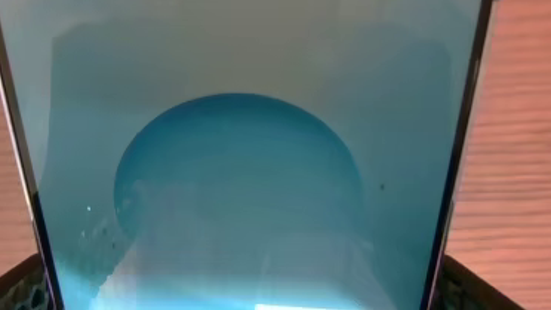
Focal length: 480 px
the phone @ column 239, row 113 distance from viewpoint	7.6 centimetres
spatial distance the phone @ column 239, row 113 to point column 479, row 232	13.8 centimetres
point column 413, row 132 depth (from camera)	7.8 centimetres
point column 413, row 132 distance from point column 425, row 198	1.2 centimetres
